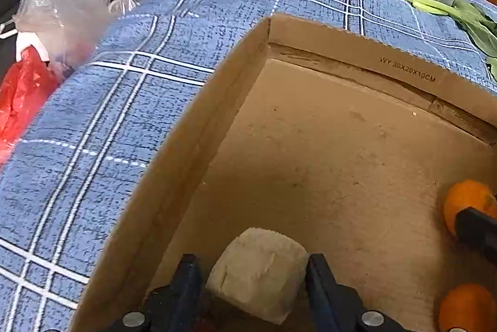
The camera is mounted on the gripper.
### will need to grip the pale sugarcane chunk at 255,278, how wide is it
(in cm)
about 3.1 cm

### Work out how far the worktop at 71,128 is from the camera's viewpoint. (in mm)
about 162 mm

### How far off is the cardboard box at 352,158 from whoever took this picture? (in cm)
about 16.6 cm

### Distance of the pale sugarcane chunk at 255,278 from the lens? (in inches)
about 3.9 in

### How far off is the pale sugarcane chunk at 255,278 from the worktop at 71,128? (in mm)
about 150 mm

